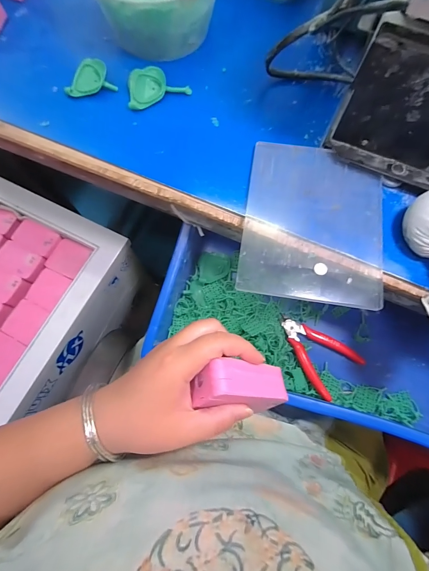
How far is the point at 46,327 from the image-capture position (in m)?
0.422

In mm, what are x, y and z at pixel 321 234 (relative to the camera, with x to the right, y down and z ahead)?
(106, -51, 287)

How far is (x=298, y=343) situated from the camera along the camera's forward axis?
0.393 metres

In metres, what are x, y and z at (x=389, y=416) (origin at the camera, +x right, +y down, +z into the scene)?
(0.223, 0.167, 0.369)

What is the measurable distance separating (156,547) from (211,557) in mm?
36

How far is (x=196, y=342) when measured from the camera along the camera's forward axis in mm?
210

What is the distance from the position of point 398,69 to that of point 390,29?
27mm

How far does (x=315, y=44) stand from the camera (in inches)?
14.56

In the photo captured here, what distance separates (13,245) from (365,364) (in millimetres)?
570

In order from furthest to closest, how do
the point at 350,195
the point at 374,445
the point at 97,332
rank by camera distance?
1. the point at 97,332
2. the point at 374,445
3. the point at 350,195

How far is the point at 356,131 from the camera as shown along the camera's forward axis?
0.939 feet

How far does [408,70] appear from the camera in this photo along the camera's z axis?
220 millimetres

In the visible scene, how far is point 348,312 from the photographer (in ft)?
1.329

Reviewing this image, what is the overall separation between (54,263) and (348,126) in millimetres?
460

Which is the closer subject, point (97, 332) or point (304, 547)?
point (304, 547)

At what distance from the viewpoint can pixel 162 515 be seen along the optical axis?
18.4 centimetres

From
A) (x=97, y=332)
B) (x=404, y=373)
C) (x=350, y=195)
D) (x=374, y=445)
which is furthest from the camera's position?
(x=97, y=332)

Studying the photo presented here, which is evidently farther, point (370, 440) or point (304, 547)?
point (370, 440)

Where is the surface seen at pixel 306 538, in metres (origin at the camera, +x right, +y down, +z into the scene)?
(0.061, 0.169, 0.193)

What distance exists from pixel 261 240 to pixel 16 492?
0.277 meters

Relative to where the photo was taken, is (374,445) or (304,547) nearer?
(304,547)

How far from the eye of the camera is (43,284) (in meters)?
0.472

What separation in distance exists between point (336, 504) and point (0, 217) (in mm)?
610
